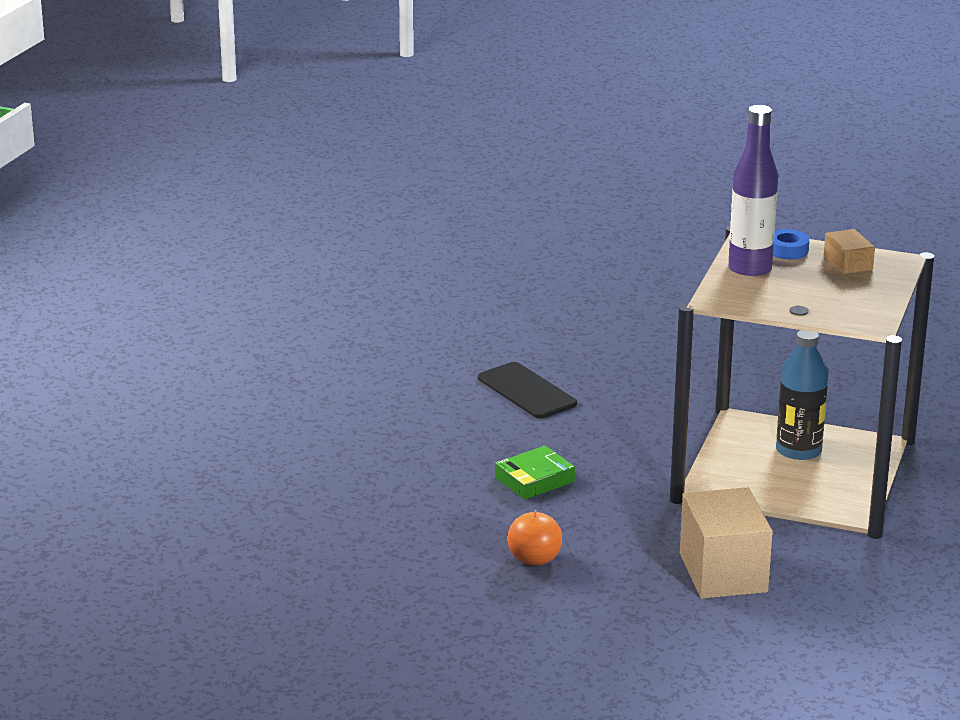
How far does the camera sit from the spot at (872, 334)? 2.98 m.
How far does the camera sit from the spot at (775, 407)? 3.42 m.
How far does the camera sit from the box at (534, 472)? 3.20 m.
